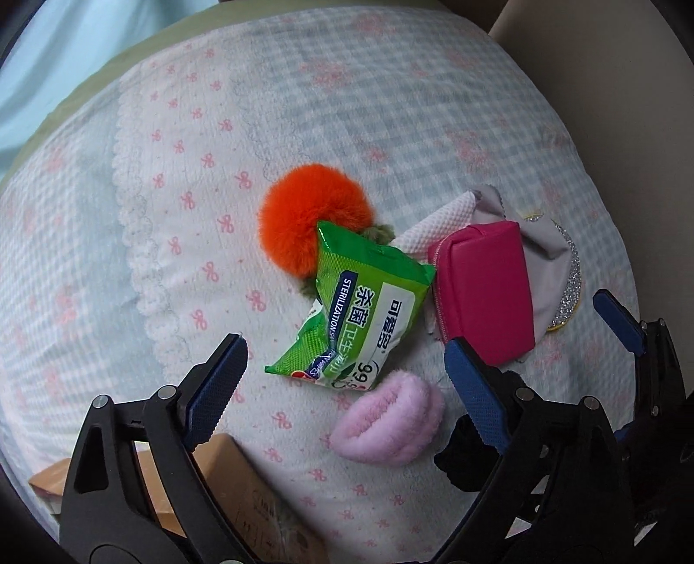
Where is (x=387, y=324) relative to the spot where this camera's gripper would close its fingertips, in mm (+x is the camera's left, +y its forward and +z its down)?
(-22, 11, -3)

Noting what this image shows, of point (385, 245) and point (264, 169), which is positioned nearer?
point (385, 245)

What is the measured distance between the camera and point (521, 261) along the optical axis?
151 mm

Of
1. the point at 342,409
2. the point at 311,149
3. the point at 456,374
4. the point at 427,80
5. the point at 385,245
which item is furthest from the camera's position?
the point at 427,80

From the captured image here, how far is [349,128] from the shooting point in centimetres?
20.5

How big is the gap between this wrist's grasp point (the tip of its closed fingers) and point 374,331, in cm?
1.7

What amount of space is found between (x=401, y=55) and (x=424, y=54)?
3.3cm

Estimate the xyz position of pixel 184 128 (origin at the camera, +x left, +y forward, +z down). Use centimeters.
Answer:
(14.9, 18.7, -12.5)

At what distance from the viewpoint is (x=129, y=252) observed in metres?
0.171

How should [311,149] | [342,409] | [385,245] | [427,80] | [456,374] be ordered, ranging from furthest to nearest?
[427,80] > [311,149] > [342,409] > [385,245] > [456,374]

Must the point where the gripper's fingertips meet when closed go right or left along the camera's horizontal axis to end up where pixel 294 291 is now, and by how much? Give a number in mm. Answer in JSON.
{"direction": "left", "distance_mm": 37}

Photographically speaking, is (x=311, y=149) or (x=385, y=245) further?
(x=311, y=149)

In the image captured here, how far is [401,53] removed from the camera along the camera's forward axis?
22.5cm

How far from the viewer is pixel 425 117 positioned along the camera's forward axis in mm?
216

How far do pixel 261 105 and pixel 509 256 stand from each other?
232 millimetres

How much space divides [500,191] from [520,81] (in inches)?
8.33

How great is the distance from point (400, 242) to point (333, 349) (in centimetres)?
8.1

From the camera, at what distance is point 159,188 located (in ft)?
0.589

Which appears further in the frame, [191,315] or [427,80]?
[427,80]

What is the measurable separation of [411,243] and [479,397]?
0.114m

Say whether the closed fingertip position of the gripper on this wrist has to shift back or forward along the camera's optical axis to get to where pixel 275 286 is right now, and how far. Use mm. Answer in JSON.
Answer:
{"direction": "forward", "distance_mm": 53}

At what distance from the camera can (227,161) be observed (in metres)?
0.190

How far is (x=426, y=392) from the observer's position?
149mm

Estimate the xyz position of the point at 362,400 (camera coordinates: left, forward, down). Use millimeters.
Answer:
(-9, 156, 86)

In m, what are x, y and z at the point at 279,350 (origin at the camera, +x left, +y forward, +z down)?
(0.048, 0.179, 0.060)

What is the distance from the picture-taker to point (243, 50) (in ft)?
0.664

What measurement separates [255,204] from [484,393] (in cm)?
18.5
